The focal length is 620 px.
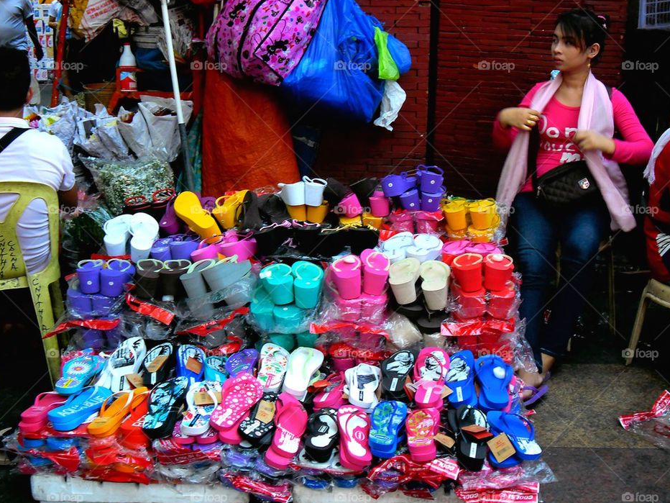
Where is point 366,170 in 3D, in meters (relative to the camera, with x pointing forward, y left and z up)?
(4.39, -0.23, 0.57)

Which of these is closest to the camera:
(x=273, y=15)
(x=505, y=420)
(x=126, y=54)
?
(x=505, y=420)

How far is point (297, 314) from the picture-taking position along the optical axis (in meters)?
2.96

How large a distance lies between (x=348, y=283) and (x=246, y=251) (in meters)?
0.68

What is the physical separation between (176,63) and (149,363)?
2.36 m

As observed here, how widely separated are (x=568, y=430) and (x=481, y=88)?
2.27 metres

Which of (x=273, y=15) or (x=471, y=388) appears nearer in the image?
(x=471, y=388)

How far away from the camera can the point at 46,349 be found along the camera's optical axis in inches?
126

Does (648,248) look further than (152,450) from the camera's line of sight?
Yes

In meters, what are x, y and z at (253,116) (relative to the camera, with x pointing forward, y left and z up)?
(3.97, 0.52, 0.86)

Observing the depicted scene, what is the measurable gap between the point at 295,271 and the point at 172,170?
5.84 feet

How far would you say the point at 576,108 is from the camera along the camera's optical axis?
340cm

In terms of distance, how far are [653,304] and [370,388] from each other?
8.01ft

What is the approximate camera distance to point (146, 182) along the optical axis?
12.6 ft

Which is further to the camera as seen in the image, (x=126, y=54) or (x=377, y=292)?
(x=126, y=54)

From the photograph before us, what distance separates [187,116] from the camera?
427 centimetres

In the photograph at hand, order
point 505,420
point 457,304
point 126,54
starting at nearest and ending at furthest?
point 505,420, point 457,304, point 126,54

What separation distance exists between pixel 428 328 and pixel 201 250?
122 cm

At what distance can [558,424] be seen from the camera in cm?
305

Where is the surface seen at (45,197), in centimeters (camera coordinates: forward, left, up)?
(310, 143, 27)

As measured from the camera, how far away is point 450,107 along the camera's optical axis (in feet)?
13.9

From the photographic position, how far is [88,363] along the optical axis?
9.71ft

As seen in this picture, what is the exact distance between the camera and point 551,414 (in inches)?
123
